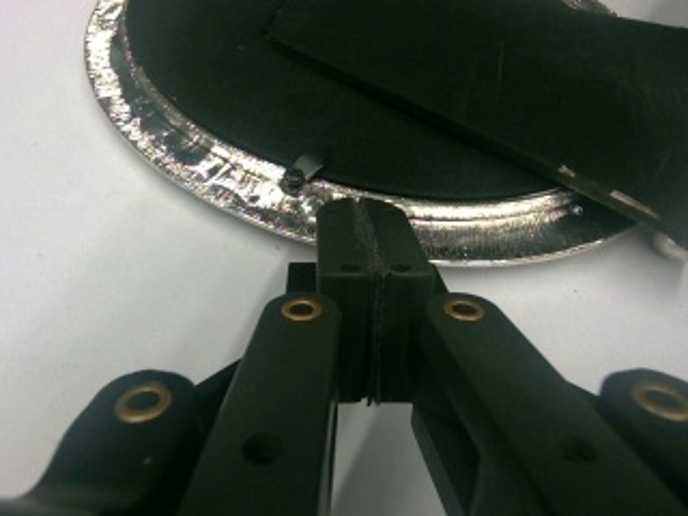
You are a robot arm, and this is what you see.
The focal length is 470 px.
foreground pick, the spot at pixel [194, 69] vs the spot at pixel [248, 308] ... spot at pixel [248, 308]
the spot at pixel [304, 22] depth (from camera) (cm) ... 12.8
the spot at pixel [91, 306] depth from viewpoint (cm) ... 10.8
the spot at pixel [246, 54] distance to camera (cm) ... 12.8
